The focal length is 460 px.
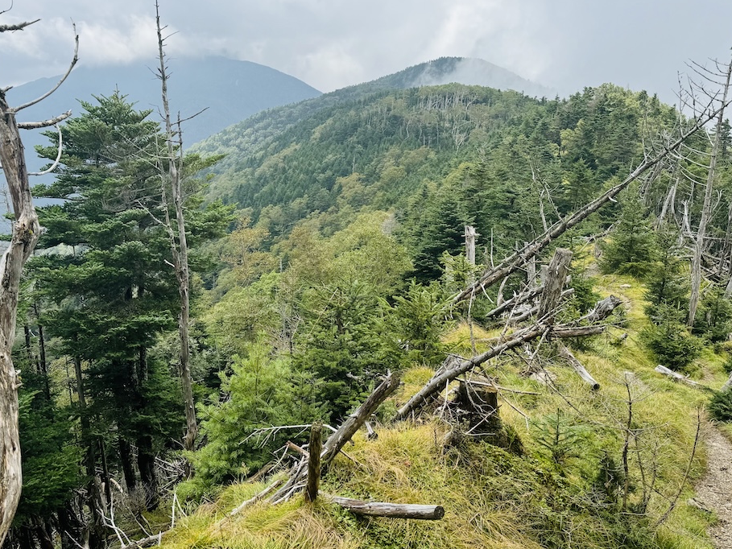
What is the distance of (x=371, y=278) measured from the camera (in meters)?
23.8

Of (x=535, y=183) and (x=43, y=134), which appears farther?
(x=535, y=183)

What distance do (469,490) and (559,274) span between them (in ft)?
10.8

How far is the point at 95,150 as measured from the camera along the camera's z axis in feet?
47.9

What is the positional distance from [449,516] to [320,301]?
4.49 metres

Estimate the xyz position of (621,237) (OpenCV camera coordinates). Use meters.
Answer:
(10.69, -1.63, 19.92)

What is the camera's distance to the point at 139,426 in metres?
15.0

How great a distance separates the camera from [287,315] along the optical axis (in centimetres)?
2409

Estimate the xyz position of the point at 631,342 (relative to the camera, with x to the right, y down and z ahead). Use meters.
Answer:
(7.57, 1.90, 13.74)

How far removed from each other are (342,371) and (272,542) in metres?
3.95

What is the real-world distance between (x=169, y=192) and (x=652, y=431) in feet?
48.4

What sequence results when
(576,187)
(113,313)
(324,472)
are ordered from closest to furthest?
(324,472)
(113,313)
(576,187)

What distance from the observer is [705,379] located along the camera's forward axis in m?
12.7

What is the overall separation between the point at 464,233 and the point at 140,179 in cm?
1377

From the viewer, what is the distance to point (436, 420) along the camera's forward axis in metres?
5.45

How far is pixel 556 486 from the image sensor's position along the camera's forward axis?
515 cm

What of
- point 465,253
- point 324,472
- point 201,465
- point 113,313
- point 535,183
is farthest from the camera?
point 535,183

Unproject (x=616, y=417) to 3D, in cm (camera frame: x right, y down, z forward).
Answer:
(324, 184, 630)

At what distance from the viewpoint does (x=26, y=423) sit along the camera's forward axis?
11.2 m

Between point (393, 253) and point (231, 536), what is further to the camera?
point (393, 253)

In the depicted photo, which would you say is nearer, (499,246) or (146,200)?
(146,200)

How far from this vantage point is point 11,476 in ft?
13.7

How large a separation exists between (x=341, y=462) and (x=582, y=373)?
20.6ft
